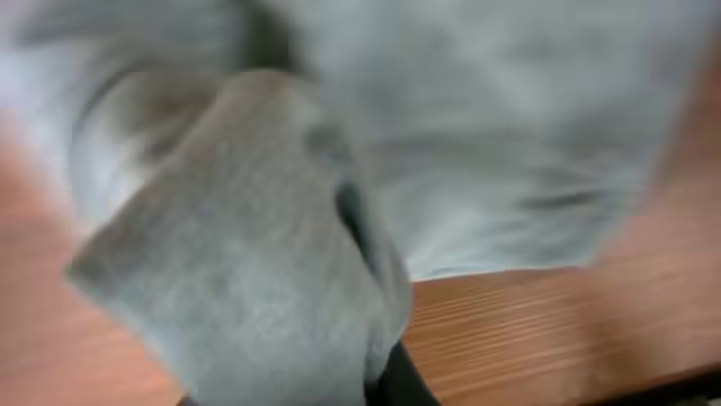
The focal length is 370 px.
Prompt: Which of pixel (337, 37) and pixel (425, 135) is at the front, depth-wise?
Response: pixel (337, 37)

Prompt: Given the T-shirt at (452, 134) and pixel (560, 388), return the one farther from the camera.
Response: pixel (560, 388)

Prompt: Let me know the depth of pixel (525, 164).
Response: 0.217 meters

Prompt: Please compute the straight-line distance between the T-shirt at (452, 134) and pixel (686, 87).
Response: 0.153 meters

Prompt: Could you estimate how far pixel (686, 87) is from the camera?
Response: 0.219 meters

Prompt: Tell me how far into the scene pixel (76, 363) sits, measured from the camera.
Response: 0.250 meters

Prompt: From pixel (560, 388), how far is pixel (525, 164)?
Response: 0.308 meters

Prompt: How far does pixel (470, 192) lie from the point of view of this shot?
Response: 0.220 meters

